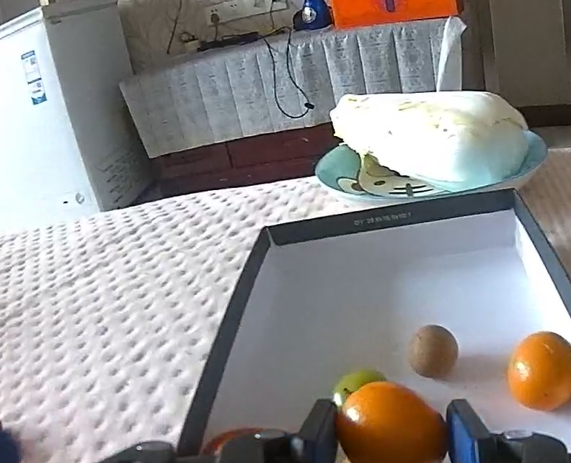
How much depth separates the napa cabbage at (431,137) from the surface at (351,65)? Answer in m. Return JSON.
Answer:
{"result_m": 1.288}
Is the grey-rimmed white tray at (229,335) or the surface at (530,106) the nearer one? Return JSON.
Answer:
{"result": "grey-rimmed white tray at (229,335)"}
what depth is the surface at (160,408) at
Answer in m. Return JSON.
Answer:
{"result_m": 0.293}
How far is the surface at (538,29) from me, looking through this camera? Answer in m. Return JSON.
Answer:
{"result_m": 1.824}
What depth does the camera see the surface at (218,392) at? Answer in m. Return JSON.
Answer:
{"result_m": 0.245}
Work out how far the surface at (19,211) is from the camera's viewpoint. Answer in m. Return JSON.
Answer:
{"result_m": 1.996}
